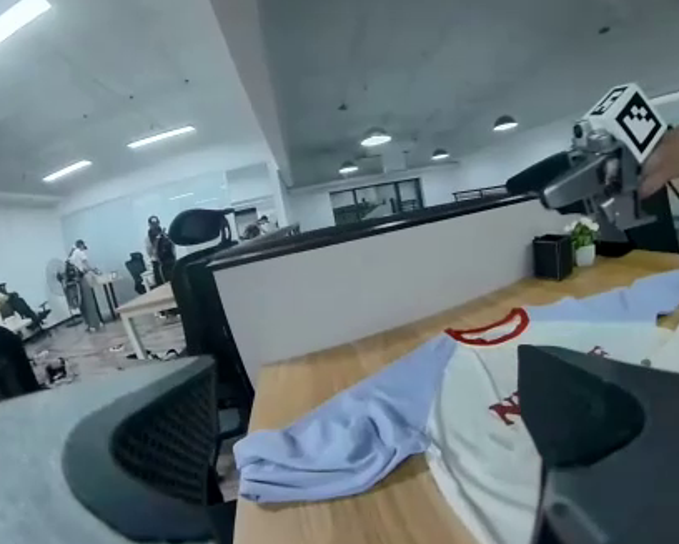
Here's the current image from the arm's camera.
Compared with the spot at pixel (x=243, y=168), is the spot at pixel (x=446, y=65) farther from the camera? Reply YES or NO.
NO.
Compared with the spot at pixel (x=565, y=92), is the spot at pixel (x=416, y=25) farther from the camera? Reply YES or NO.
NO.
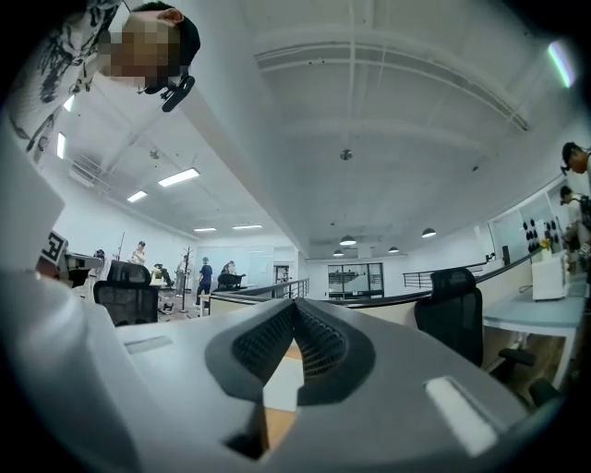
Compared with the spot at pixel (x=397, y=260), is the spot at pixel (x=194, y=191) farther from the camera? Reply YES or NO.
NO.
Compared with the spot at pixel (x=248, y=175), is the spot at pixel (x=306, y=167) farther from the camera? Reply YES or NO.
YES.
